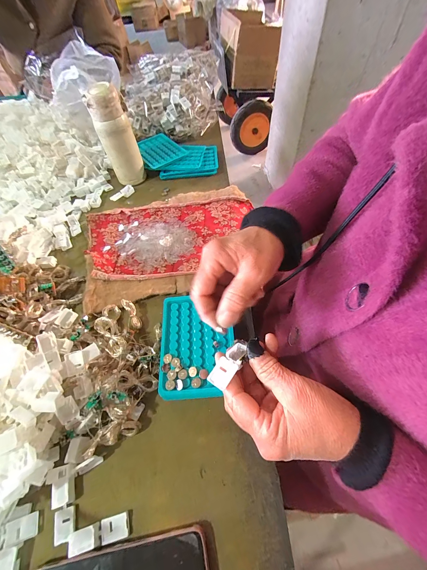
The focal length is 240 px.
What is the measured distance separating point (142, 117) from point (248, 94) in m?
1.212

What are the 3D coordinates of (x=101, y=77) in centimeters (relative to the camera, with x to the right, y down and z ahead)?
(-28.8, -53.4, 60.7)

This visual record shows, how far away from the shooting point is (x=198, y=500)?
24.4 centimetres

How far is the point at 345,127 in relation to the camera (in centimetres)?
29.6

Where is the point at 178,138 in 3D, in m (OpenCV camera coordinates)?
(-0.092, -0.378, 0.609)

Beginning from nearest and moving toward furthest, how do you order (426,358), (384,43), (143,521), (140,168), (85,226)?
(426,358), (143,521), (85,226), (140,168), (384,43)

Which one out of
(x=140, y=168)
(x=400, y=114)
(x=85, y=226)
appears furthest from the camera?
(x=140, y=168)

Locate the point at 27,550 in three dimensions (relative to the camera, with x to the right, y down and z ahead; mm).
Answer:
(-184, 264, 234)

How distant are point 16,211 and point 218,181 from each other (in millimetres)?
412

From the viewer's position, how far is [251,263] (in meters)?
0.224

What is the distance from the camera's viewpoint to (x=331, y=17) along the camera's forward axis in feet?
2.534

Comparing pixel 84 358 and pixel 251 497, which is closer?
pixel 251 497

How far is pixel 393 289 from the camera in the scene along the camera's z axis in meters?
0.176

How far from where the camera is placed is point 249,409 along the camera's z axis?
20.6 cm

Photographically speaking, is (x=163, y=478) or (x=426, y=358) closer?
(x=426, y=358)

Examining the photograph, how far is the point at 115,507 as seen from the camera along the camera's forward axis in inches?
9.79

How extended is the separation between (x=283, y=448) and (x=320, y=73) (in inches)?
48.08

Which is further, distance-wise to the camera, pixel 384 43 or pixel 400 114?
pixel 384 43

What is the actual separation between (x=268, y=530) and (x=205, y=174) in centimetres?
57.9

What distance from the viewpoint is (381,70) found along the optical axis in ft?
2.945

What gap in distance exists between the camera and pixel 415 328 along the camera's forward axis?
172mm

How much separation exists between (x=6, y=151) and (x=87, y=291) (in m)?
0.408

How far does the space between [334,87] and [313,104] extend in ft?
0.278
